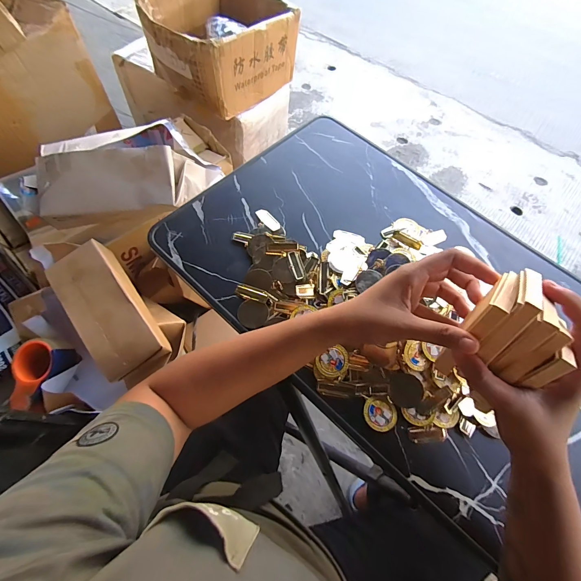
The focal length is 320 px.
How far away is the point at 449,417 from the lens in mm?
356

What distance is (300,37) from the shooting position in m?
2.155

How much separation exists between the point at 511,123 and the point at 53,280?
7.804ft

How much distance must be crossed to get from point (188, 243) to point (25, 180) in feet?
1.832

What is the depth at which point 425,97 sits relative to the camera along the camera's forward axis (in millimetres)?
1969

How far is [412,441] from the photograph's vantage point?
1.135 feet

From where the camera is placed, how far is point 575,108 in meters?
1.827

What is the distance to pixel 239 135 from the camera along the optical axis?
1.083 metres

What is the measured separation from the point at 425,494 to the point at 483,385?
0.153 metres

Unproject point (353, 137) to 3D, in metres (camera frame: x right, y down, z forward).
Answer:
(0.110, -0.270, 0.561)

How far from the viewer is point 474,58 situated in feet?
6.604

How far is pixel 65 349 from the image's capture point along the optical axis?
2.076ft

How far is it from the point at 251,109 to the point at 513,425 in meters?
1.121

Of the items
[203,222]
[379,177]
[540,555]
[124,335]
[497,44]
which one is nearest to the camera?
[540,555]

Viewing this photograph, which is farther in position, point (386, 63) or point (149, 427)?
point (386, 63)

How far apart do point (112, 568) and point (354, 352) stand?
0.272 metres

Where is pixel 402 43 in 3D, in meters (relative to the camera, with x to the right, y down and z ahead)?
(0.731, -1.612, 2.080)

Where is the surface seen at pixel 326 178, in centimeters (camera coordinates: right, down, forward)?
(5.8, -17.8, 50.5)

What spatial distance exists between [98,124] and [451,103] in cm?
192.5

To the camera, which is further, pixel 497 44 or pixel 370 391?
pixel 497 44

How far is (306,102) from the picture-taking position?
5.968 feet

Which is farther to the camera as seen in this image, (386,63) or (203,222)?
(386,63)

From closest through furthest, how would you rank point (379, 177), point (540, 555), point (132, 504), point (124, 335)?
1. point (132, 504)
2. point (540, 555)
3. point (379, 177)
4. point (124, 335)
